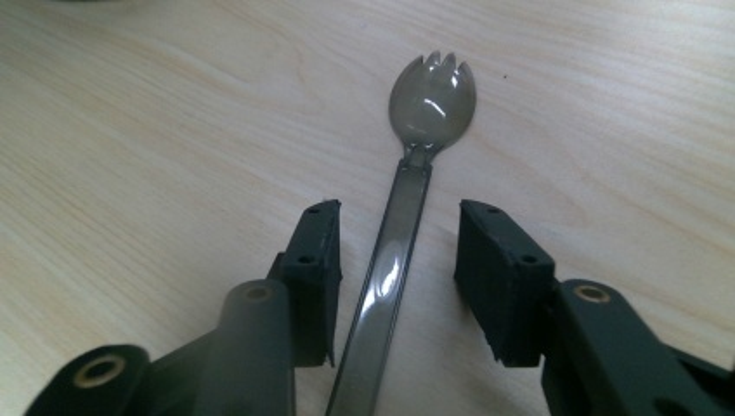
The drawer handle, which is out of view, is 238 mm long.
**Question:** Is the surface at x=141, y=250 more in the foreground than the surface at x=70, y=42?
**Answer:** yes

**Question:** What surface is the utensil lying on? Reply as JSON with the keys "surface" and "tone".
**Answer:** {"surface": "wood-look tabletop", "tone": "light"}

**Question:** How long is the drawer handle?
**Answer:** The drawer handle is 238 mm long.

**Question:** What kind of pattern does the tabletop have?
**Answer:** The tabletop has a light wood grain pattern.

**Question:** Depth estimate for the spork at x=408, y=215, please. I need it in centimetres. Number only.
**Answer:** 12.7

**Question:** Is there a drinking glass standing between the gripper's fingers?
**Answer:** No, there is no drinking glass between the gripper's fingers.

